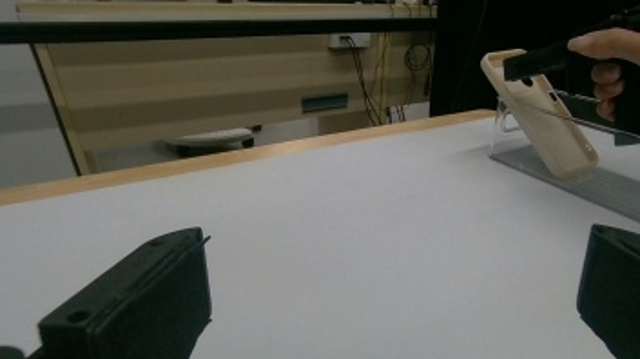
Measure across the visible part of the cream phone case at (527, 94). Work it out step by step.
True span ~ 17.0 cm
Edge pixels: (498, 50), (580, 173)
Span in pixels = sqrt((580 - 498)**2 + (173 - 50)**2) = 148 px
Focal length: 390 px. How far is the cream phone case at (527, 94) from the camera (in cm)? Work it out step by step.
Distance from the camera = focal length * true span / span in pixels = 390 * 17.0 / 148 = 44.8 cm
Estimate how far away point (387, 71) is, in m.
1.686
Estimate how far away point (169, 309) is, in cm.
7.7
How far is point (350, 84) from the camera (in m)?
1.643
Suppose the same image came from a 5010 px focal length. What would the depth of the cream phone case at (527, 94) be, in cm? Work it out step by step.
Distance from the camera = focal length * true span / span in pixels = 5010 * 17.0 / 148 = 575.5 cm
